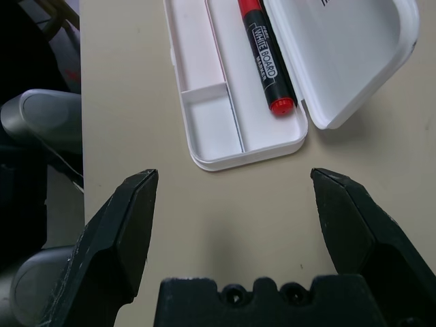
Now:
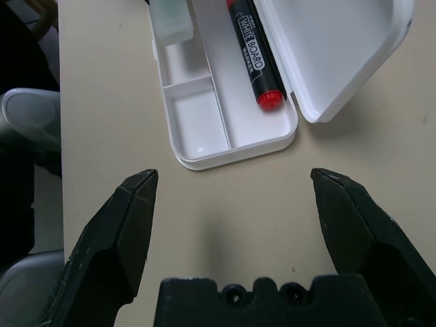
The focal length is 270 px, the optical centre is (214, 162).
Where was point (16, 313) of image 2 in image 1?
[31, 305]
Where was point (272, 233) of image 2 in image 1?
[283, 231]
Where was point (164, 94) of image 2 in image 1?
[182, 98]
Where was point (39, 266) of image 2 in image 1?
[52, 261]
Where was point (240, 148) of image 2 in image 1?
[253, 152]
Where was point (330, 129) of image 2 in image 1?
[338, 134]
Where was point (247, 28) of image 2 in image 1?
[261, 38]
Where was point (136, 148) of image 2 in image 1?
[154, 149]
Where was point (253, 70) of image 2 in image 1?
[266, 78]
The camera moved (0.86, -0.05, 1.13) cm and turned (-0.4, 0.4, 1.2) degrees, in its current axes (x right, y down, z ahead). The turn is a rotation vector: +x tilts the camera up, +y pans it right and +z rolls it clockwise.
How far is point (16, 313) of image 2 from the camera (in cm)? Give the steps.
Match in image 1: (31, 305)
Lens distortion: small
Corrected for the turn = (31, 305) rotated by (0.4, -0.4, -1.2) degrees = (32, 307)
Shift in x = 32 - 16 = 16 px
Pixels from centre = 32 - 214 = -182 px
Depth = (focal length * move right - pixels from centre * move ahead) / shift = (270 * 0.86 - (-182) * 1.13) / 16 = (232.2 - (-205.66)) / 16 = 437.86 / 16 = 27.4 cm
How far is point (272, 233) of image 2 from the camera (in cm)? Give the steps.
Match in image 1: (283, 231)
Lens distortion: small
Corrected for the turn = (283, 231) rotated by (0.4, -0.4, -1.2) degrees = (282, 227)
Shift in x = 282 - 272 = 10 px
Pixels from centre = 282 - 214 = 68 px
Depth = (focal length * move right - pixels from centre * move ahead) / shift = (270 * 0.86 - 68 * 1.13) / 10 = (232.2 - 76.84) / 10 = 155.36 / 10 = 15.5 cm
